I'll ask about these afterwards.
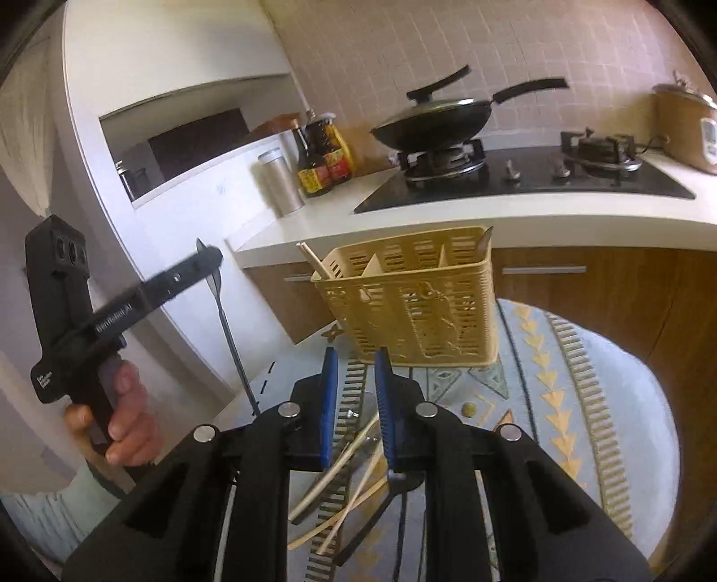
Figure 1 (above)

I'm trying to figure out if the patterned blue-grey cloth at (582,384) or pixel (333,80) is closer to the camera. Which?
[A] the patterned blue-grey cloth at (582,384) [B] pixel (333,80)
[A]
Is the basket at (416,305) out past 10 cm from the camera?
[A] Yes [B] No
[A]
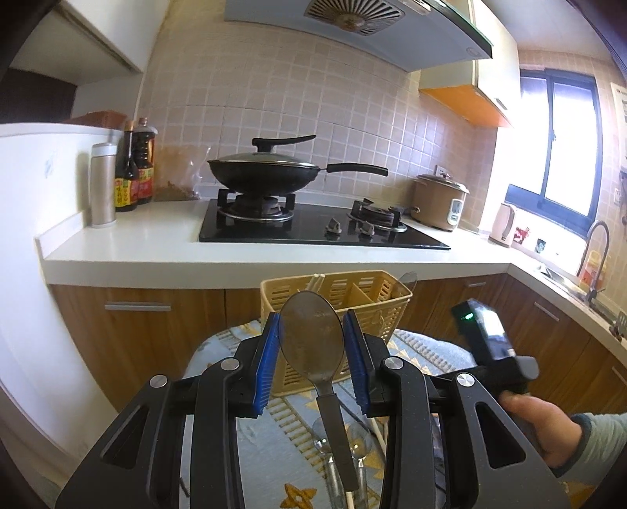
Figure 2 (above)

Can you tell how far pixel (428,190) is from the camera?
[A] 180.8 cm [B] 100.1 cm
[B]
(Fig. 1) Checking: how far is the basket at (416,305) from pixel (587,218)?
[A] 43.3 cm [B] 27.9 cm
[B]
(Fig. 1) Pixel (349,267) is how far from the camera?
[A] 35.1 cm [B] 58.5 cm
[A]
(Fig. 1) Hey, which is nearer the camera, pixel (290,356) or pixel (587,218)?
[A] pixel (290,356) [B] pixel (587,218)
[B]
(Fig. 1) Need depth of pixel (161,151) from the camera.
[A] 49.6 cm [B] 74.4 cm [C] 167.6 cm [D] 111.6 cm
[B]
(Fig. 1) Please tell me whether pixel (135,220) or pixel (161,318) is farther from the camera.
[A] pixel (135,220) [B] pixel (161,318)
[B]
